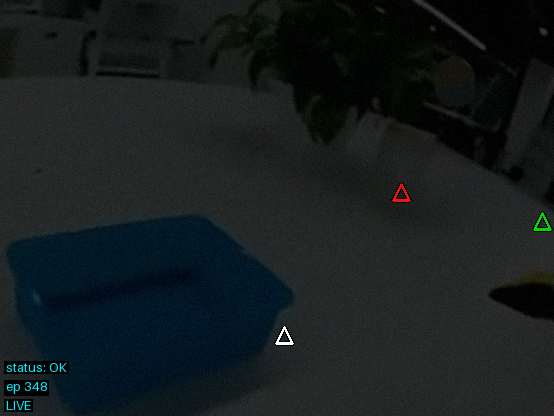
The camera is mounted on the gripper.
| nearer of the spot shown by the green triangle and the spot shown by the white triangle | the spot shown by the white triangle |
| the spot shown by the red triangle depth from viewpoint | 847 millimeters |
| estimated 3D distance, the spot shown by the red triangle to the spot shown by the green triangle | 745 millimeters |
